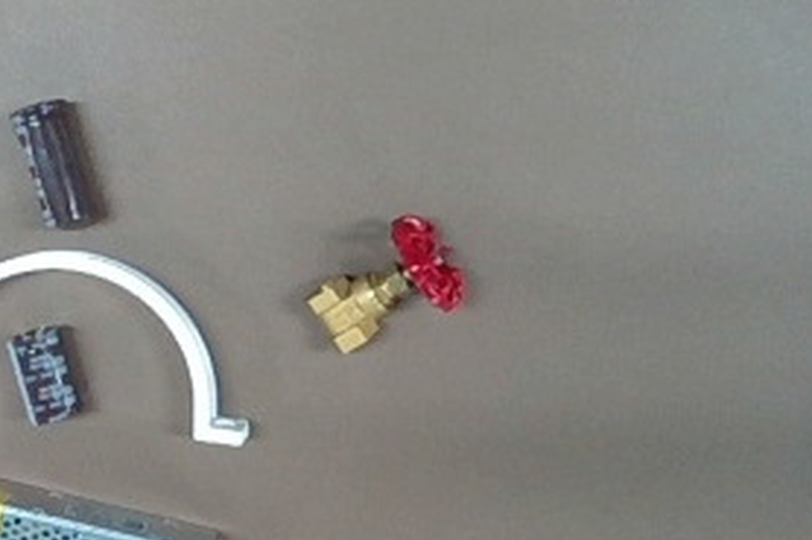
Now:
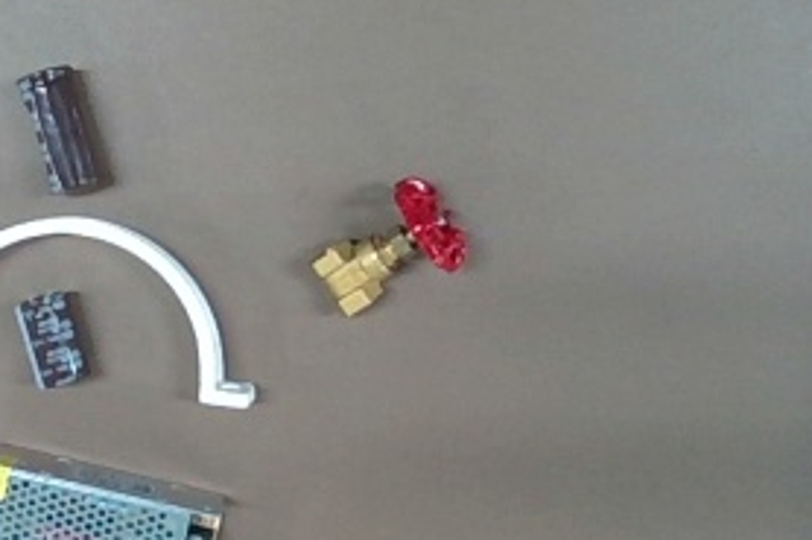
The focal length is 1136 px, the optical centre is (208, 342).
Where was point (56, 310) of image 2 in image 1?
[49, 346]
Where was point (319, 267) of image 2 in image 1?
[315, 304]
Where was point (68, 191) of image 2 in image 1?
[61, 225]
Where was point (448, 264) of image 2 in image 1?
[445, 303]
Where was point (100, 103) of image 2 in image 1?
[94, 137]
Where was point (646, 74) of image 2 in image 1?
[646, 112]
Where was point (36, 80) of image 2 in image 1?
[30, 114]
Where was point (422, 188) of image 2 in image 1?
[419, 226]
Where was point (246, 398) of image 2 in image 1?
[241, 435]
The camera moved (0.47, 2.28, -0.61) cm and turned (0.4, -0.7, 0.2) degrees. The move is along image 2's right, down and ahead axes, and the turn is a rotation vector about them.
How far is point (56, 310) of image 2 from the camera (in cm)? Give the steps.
In image 1: (49, 346)
Lens distortion: small
With the camera's turn undone = (49, 346) rotated by (-0.4, 0.7, -0.2) degrees = (63, 354)
Parallax in y = 354 - 310 = 44 px
Pixels from centre = 354 - 342 = 12 px
Depth = (focal length * move down - pixels from centre * move ahead) / parallax = (1136 * 2.28 - 12 * (-0.61)) / 44 = (2590.08 - (-7.32)) / 44 = 2597.4 / 44 = 59.0 cm
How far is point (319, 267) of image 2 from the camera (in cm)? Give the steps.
In image 1: (315, 304)
Lens distortion: small
With the camera's turn undone = (315, 304) rotated by (-0.4, 0.7, -0.2) degrees = (329, 311)
Parallax in y = 311 - 267 = 44 px
Pixels from centre = 311 - 342 = -31 px
Depth = (focal length * move down - pixels from centre * move ahead) / parallax = (1136 * 2.28 - (-31) * (-0.61)) / 44 = (2590.08 - 18.91) / 44 = 2571.17 / 44 = 58.4 cm
